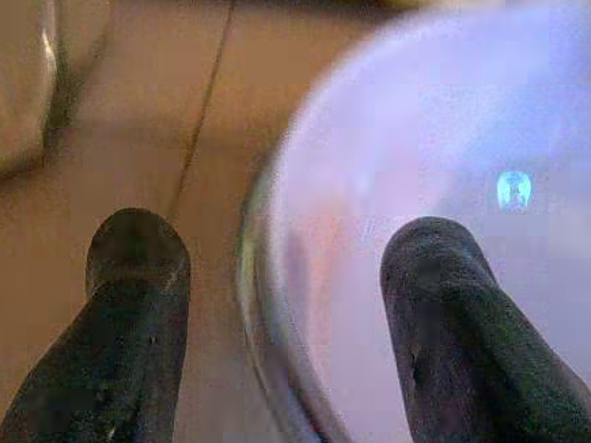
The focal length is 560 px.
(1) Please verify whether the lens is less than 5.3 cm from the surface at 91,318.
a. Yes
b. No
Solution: b
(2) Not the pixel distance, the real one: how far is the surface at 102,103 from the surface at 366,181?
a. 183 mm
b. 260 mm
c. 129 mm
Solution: c
